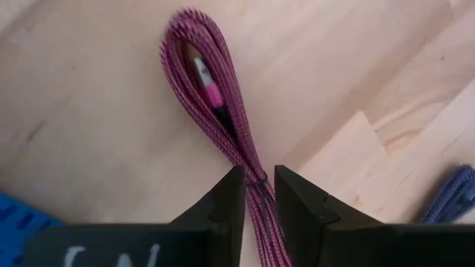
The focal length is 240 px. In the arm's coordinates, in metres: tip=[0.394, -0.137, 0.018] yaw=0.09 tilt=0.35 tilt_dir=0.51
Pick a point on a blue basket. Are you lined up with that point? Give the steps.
Blue basket: at (24, 222)
Spot straight below the gripper: (250, 167)
Gap right in the picture ≈ -0.099 m
Gap up in the picture ≈ -0.013 m
Picture right, in the arm's axes = (cos(yaw), sin(yaw)) = (cos(0.09), sin(0.09)) = (0.996, 0.090)
Picture up, in the arm's axes = (-sin(yaw), cos(yaw)) = (-0.090, 0.996)
Move = gap right × picture right + gap up × picture up = -0.099 × (0.996, 0.090) + (-0.013) × (-0.090, 0.996) = (-0.097, -0.022) m
Target = tip + move = (0.394, -0.137) + (-0.097, -0.022) = (0.297, -0.159) m
Length of the move = √((-0.097)² + (-0.022)²) = 0.099 m
Lined up (within 0.02 m)? 0.099 ≥ 0.02, so no
